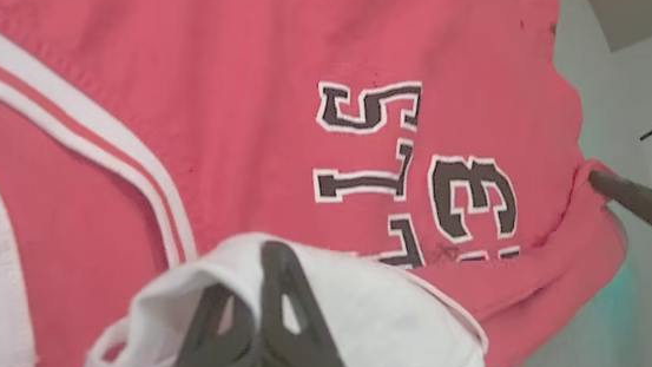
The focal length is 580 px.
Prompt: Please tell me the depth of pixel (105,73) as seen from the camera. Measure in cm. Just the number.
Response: 16

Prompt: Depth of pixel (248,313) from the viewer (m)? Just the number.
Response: 0.09

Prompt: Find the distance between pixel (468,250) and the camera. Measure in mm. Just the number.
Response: 280

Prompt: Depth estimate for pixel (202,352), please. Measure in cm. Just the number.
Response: 8

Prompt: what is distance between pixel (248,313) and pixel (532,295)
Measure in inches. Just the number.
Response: 10

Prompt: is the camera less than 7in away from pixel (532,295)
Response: Nope

